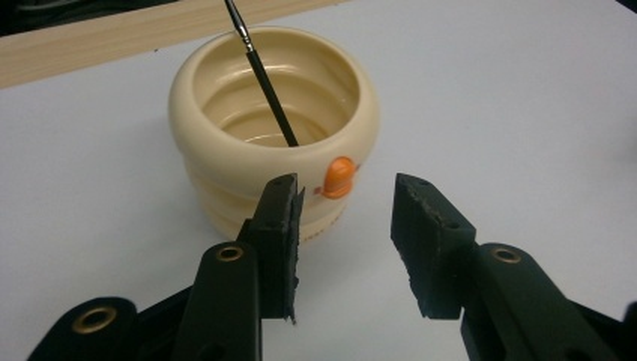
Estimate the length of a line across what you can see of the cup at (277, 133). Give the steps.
Actual size ≈ 9.2 cm
Edge pixels: (173, 133), (376, 133)
Size in pixels = 376 − 173 = 203 px
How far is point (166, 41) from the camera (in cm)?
33.2
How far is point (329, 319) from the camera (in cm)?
20.0
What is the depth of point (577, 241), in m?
0.25
